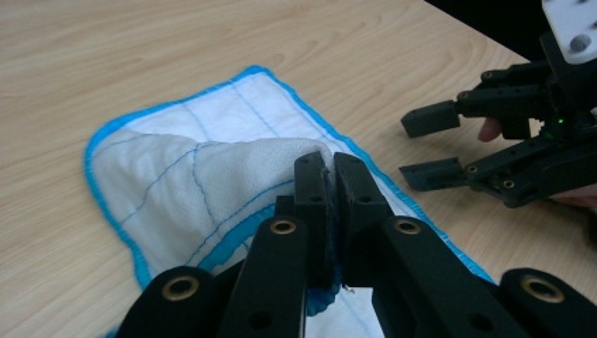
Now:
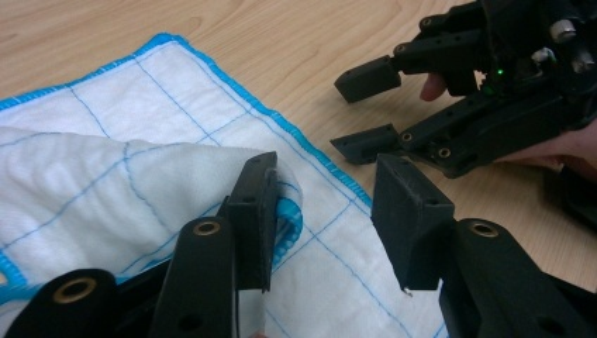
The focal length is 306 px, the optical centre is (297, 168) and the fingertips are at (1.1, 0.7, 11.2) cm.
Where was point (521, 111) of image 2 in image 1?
[579, 152]
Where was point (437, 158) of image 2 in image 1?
[501, 188]
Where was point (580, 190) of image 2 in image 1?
out of view
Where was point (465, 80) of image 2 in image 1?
[521, 127]
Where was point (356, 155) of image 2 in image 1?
[422, 182]
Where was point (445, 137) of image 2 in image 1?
[506, 172]
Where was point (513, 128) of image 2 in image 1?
[571, 166]
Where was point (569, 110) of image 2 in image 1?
out of view
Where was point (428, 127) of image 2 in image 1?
[492, 162]
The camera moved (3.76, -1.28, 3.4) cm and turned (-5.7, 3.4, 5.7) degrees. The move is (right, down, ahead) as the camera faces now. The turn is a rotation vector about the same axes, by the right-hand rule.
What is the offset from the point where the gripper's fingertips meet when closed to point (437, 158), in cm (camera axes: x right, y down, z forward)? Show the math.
Same point in image 1: (501, 188)
Lens distortion: small
Without the rotation = (501, 188) rotated by (5.7, -3.4, -5.7) degrees = (476, 139)
Disparity in x = 476 − 437 = 39 px
Pixels from centre = 476 − 297 = 179 px
Depth = (focal length × move right − pixels from centre × move ahead) / disparity = (306 × 3.76 − 179 × 3.4) / 39 = (1150.56 − 608.6) / 39 = 541.96 / 39 = 13.9 cm
Right of the camera = (x − centre x) × depth / focal length = (437 − 297) × 13.9 / 306 = 6.4 cm
Down from the camera = (y − centre y) × depth / focal length = (158 − 168) × 13.9 / 306 = -0.5 cm
From the fingertips = (right, down, depth) − fingertips = (6.4, -0.5, 13.9) − (1.1, 0.7, 11.2) = (5.3, -1.2, 2.7) cm
Is that point where the fingertips would close? no
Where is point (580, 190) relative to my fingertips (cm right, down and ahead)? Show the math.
Same point in image 1: out of view, so can't triangulate
Depth by eye ≈ 19.4 cm
Right of the camera ≈ 18.2 cm
Down from the camera ≈ 1.4 cm
From the fingertips = (right, down, depth) − fingertips = (18.2, 1.4, 19.4) − (1.1, 0.7, 11.2) = (17.1, 0.7, 8.2) cm
Is that point where the fingertips would close? no
